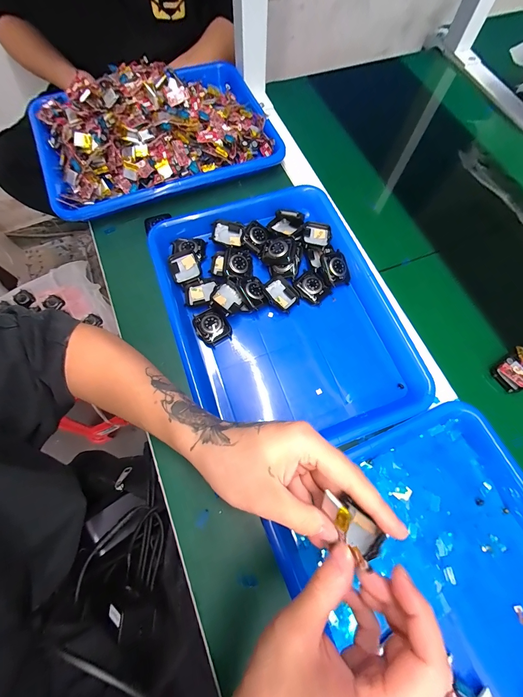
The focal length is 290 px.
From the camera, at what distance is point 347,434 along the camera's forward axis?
298 millimetres

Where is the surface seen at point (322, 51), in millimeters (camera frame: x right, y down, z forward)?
(223, -1092, 1064)

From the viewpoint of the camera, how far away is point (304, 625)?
0.176 meters

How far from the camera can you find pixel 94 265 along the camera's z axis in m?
1.234

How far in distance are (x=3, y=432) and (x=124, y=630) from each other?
225mm

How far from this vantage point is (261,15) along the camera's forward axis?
0.419 metres

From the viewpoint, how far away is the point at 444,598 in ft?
0.883

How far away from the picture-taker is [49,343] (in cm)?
28.4

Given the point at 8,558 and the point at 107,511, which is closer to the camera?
the point at 8,558

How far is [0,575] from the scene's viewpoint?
8.96 inches

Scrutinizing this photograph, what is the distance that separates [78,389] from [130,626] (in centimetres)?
24.1

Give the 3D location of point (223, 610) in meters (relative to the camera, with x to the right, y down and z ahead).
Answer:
(-0.034, 0.240, 0.266)

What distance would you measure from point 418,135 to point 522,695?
3.100 ft

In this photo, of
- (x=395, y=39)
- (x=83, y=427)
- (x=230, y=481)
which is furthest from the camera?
(x=395, y=39)

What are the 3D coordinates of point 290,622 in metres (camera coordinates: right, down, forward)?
(0.018, 0.168, 0.178)

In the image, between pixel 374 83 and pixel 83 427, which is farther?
pixel 83 427

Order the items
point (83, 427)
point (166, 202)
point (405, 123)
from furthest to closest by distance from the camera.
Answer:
point (83, 427) > point (405, 123) > point (166, 202)

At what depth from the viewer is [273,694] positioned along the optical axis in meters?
0.161

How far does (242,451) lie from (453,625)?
266 millimetres

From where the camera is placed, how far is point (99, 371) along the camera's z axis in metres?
0.284

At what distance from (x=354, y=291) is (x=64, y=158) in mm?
449

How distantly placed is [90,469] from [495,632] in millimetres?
500

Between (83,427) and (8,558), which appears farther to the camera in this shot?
(83,427)
